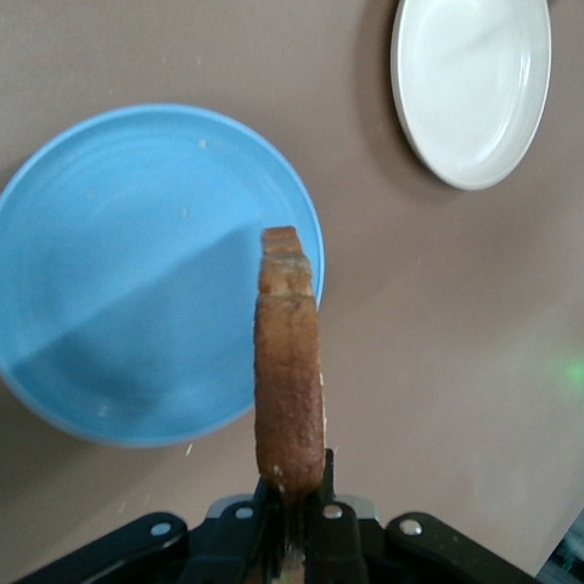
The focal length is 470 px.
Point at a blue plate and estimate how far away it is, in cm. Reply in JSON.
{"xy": [119, 268], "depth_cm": 26.7}
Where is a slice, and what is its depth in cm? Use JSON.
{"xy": [290, 365], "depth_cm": 12.0}
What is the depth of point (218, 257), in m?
0.301
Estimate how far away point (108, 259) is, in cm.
26.3
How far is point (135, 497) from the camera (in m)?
0.316
